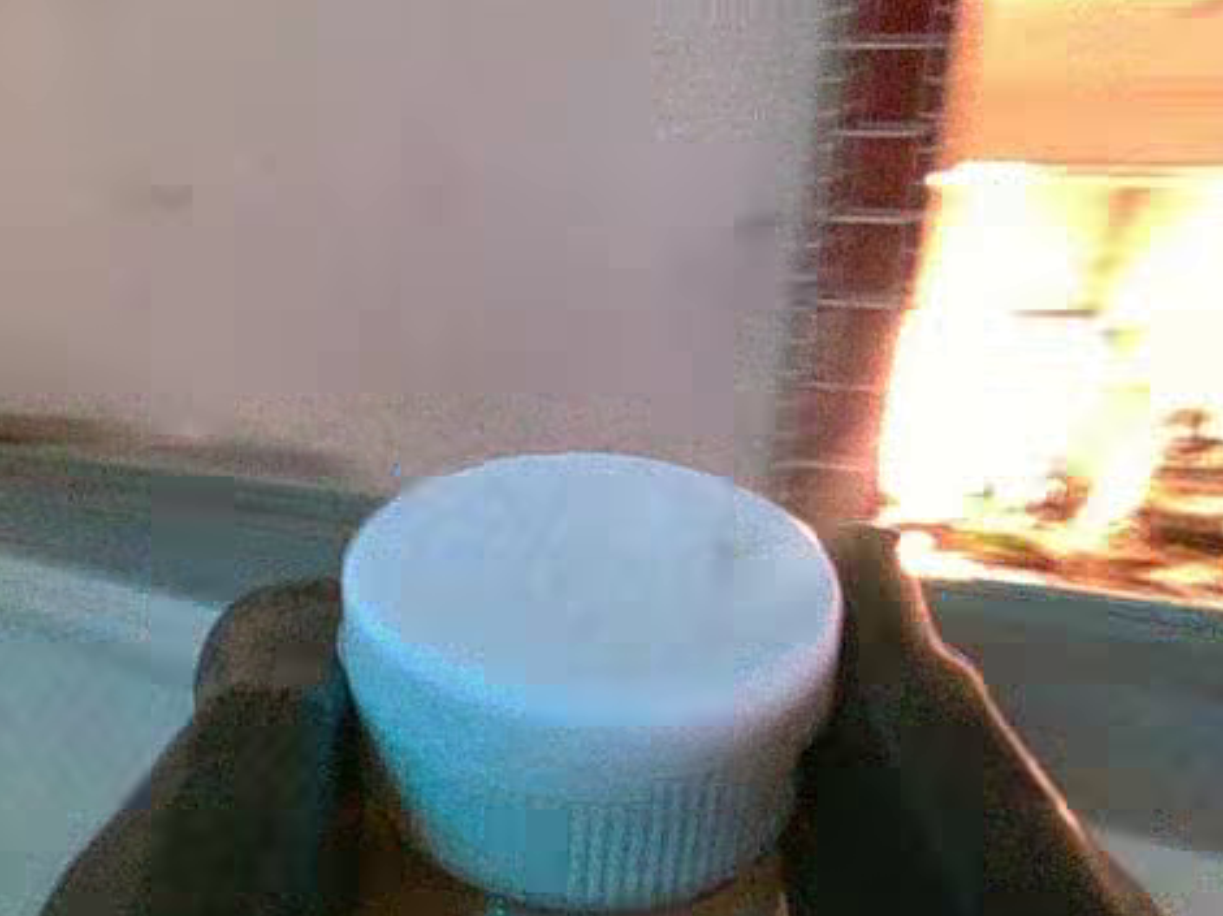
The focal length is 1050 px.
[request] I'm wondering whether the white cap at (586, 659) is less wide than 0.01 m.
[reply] No.
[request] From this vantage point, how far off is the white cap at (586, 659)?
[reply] Around 6.8 cm.
